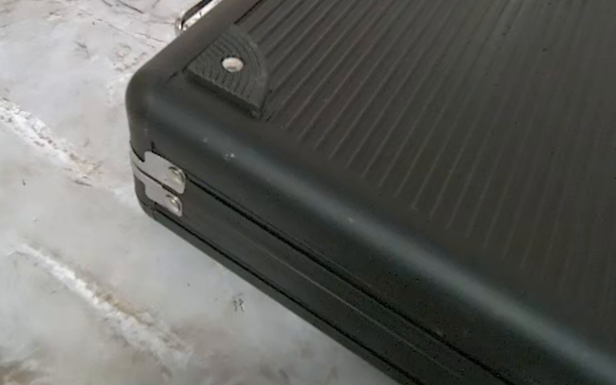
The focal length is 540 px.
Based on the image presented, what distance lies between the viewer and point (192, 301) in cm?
17.9

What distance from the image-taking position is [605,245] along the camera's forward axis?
5.56 inches

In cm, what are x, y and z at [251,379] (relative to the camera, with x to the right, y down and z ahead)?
(-1.7, 5.3, 16.8)

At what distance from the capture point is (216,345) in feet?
0.566

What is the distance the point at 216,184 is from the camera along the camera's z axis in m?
0.151

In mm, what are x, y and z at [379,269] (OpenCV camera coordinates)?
(18, 18, 137)

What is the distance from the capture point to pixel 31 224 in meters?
0.185

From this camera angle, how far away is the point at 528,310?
0.127 m

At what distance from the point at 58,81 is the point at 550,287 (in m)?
0.199

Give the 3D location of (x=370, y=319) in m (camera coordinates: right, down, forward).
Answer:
(0.017, 0.033, 0.152)

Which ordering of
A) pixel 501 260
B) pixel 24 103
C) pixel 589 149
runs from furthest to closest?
pixel 24 103 > pixel 589 149 > pixel 501 260

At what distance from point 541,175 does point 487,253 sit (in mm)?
34

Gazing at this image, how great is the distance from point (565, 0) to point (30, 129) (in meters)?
0.214

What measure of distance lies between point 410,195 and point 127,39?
16.6 cm

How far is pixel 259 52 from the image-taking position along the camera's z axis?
0.520ft

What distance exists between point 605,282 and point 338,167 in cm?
7.1

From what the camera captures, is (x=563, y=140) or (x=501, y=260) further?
(x=563, y=140)

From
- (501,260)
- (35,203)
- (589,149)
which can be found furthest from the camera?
(35,203)

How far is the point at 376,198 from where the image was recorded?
0.138 m

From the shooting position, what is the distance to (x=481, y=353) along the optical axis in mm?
134

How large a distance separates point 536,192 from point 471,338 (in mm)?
43

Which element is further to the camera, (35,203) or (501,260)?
(35,203)

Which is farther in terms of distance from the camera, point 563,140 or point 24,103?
point 24,103
